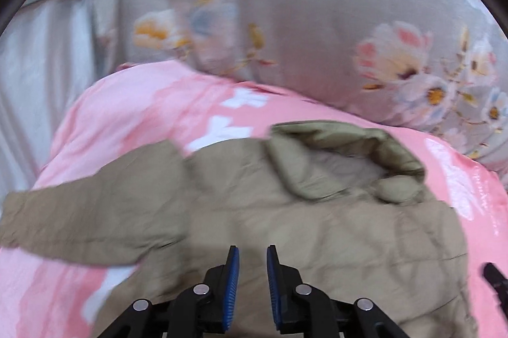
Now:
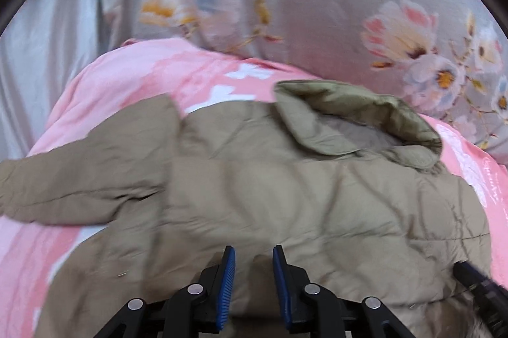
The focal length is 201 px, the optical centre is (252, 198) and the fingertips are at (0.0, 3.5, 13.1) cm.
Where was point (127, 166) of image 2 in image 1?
[146, 217]
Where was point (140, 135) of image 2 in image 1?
[153, 186]
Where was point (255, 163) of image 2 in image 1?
[255, 211]
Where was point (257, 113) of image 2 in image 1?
[254, 156]
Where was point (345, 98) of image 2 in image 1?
[334, 136]
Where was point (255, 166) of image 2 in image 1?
[256, 214]
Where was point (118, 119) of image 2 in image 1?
[130, 165]
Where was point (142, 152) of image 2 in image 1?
[157, 204]
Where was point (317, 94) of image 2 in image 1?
[308, 133]
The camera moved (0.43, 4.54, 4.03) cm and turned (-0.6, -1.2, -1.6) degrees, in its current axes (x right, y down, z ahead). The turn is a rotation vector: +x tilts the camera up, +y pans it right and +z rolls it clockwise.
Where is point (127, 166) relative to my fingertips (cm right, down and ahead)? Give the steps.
Same point in image 1: (146, 217)
Lens distortion: too large to triangulate
Depth ~ 15.8 cm
Right of the camera ~ -11.5 cm
Down from the camera ~ -3.0 cm
Offset = (right, down, depth) - fingertips = (-11.5, -3.0, 15.8) - (0.0, 3.5, 13.1) = (-11.5, -6.5, 2.7) cm
Is that point where the fingertips would close? no
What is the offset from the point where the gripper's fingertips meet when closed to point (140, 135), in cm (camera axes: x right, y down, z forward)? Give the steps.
Same point in image 1: (153, 186)
Lens distortion: too large to triangulate
Depth ~ 17.7 cm
Right of the camera ~ -11.5 cm
Down from the camera ~ -6.6 cm
Offset = (right, down, depth) - fingertips = (-11.5, -6.6, 17.7) - (0.0, 3.5, 13.1) = (-11.5, -10.1, 4.6) cm
Is that point where the fingertips would close? no
